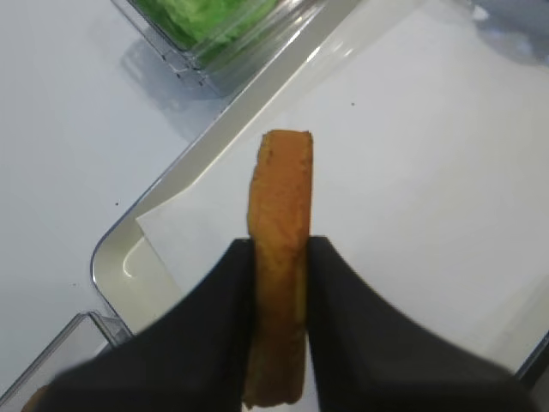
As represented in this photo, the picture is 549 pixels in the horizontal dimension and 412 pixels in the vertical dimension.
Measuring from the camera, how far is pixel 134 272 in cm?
32.3

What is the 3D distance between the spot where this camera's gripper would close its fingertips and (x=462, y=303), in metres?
0.189

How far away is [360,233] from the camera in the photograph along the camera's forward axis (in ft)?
0.953

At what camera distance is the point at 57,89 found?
1.321 feet

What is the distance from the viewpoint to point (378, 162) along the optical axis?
0.993 ft

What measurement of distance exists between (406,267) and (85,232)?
0.254 meters

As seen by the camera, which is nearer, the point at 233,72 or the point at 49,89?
the point at 233,72

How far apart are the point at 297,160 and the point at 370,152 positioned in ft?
0.638

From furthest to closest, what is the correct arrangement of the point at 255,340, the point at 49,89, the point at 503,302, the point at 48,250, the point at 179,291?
1. the point at 49,89
2. the point at 48,250
3. the point at 179,291
4. the point at 503,302
5. the point at 255,340

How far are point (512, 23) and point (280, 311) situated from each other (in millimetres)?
304

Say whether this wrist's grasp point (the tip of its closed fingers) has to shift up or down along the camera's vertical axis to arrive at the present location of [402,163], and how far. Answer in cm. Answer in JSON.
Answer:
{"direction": "up", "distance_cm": 4.4}

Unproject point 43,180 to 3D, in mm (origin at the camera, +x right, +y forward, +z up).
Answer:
(-206, 376, 5)

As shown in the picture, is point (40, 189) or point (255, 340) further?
point (40, 189)

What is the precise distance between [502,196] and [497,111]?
0.205ft

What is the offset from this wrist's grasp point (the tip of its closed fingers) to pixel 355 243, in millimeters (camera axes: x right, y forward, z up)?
(54, 168, -11)

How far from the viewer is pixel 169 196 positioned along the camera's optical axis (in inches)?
12.90

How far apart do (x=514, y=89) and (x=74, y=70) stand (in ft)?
1.237

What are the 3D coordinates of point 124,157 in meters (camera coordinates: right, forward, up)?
(-0.129, 0.361, 0.025)

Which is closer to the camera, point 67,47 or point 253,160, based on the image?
point 253,160

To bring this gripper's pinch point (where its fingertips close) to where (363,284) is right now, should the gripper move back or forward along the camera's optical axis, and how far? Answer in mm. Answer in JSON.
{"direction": "back", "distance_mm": 31}

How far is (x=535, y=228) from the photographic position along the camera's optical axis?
267 millimetres

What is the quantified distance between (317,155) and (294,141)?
7.43 inches

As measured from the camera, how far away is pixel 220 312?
3.09 inches

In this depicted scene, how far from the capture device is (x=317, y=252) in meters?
0.105

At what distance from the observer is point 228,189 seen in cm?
32.4

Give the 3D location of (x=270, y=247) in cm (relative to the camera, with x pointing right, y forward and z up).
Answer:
(-0.1, 11.0, -1.6)

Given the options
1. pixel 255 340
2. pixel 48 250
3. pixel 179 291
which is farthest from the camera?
pixel 48 250
